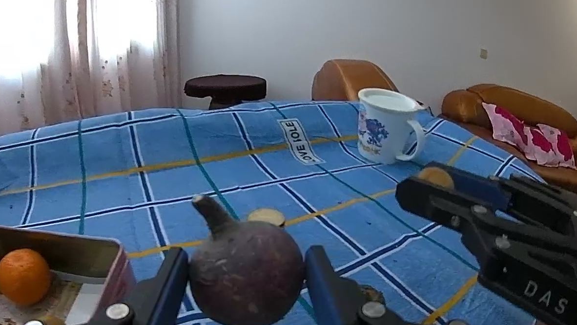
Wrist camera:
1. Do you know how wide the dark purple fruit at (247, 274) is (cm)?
4.4 centimeters
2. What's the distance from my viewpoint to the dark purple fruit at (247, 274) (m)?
0.103 meters
